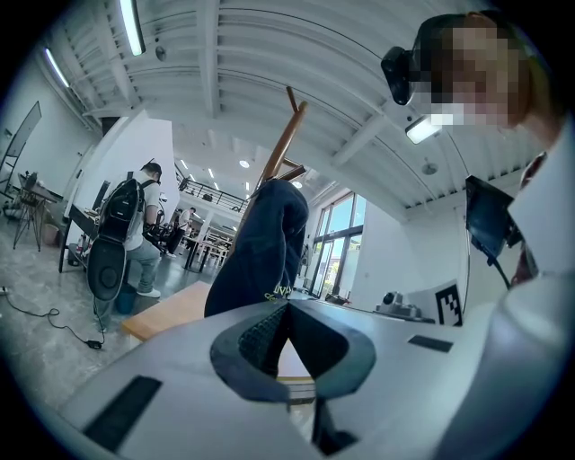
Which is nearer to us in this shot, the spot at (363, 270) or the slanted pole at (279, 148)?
That's the slanted pole at (279, 148).
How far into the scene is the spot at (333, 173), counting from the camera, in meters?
About 1.895 m from the camera.
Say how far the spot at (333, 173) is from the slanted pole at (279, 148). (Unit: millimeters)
approx 1869 mm
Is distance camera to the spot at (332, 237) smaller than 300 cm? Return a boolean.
false
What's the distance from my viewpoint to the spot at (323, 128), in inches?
Roughly 59.6 in from the viewpoint.
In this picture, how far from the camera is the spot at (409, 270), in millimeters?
The depth is 2087 mm.
